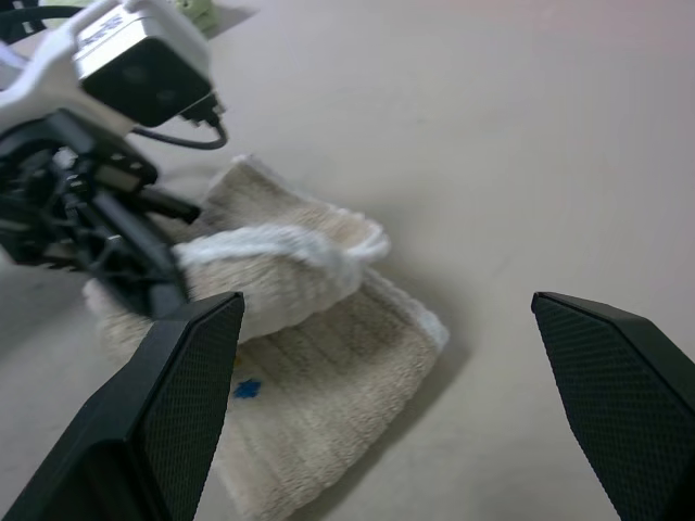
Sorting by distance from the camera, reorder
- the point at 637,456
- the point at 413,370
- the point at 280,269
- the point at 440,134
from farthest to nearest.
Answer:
the point at 440,134, the point at 413,370, the point at 280,269, the point at 637,456

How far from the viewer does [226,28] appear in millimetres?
491

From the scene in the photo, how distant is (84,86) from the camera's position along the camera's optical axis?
0.170 metres

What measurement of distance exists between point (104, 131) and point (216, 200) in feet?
0.286

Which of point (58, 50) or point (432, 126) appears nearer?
point (58, 50)

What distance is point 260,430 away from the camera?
0.197 metres

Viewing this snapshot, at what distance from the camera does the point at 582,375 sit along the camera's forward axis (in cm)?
8.3

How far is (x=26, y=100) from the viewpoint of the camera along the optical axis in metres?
0.170

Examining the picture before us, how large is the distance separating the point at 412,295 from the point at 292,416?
0.293 ft

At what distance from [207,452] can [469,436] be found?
0.143 metres

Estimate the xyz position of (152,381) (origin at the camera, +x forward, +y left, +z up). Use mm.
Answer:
(63, 28, -18)

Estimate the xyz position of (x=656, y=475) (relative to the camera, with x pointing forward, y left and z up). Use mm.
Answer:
(63, -47, -32)

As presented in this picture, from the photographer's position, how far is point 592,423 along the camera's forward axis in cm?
7.9

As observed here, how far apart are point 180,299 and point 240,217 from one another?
12.2cm

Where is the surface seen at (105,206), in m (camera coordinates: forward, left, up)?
(0.166, 0.092, 0.021)

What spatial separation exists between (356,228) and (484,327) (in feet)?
0.277

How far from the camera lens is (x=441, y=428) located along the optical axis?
0.192 metres

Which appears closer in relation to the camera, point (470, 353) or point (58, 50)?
point (58, 50)

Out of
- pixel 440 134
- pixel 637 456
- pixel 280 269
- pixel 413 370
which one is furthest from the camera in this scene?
pixel 440 134

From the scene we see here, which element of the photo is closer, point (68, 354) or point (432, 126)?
point (68, 354)

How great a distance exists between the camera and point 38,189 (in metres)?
0.167

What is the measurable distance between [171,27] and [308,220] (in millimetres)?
117

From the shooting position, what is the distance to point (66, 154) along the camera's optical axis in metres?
0.170
